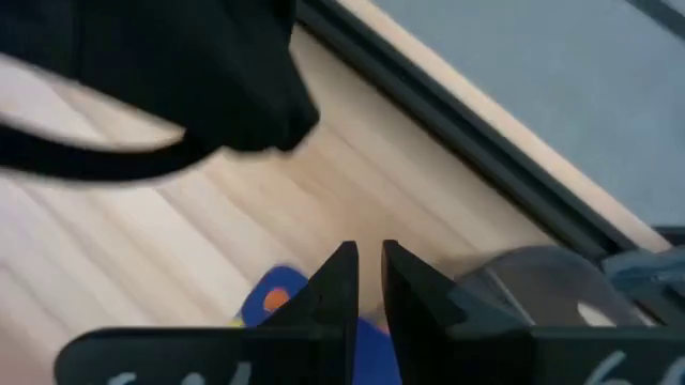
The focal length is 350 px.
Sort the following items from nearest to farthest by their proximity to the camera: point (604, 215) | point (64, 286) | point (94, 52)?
1. point (94, 52)
2. point (604, 215)
3. point (64, 286)

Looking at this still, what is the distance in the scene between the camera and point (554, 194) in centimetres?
18.7

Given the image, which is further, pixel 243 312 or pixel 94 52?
pixel 243 312

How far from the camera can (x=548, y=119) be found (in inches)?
8.08

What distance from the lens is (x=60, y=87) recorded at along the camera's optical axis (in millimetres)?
225

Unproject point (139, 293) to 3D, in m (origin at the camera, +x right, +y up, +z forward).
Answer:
(-0.119, -0.059, 0.206)

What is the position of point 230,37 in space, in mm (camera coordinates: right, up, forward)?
(-25, 36, 79)

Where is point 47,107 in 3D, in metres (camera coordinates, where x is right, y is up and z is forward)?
(-0.190, 0.057, 0.223)

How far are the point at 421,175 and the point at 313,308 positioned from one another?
0.15 m

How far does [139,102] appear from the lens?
77 millimetres

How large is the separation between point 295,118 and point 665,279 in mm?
196

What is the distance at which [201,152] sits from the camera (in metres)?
0.08

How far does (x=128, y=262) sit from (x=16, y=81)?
0.14 meters

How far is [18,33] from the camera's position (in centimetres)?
6.8

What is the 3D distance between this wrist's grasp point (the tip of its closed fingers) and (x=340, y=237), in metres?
0.10

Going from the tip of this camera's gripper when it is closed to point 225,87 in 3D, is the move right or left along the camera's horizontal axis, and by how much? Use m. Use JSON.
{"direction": "left", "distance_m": 0.035}

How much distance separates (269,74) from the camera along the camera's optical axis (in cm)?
8.5

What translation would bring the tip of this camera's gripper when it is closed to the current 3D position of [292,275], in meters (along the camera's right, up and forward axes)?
(-0.038, -0.028, 0.092)

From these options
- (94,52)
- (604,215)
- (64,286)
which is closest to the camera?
(94,52)

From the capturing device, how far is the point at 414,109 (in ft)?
0.66

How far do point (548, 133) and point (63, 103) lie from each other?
1.000 ft

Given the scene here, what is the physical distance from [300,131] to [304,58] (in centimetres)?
14.8

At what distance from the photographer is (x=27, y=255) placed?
212 millimetres

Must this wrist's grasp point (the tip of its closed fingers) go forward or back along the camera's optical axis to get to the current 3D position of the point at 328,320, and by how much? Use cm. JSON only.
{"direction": "back", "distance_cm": 5.0}

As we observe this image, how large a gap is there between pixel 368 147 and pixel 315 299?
15.2cm

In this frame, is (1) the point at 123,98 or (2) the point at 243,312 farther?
(2) the point at 243,312

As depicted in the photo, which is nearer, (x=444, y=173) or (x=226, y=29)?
(x=226, y=29)
